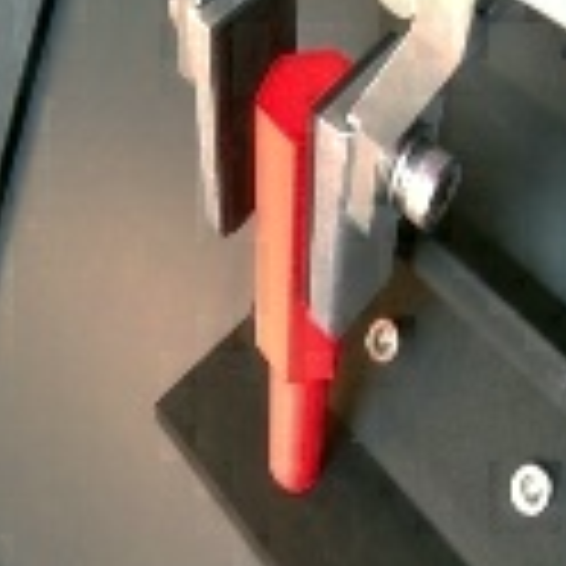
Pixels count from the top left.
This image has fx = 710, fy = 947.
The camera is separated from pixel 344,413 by 9 in.
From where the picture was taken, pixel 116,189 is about 11 in away.
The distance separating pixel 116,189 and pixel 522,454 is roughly 7 in.
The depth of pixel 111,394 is 11 in.
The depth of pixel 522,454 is 7 in.
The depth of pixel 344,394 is 9 in.
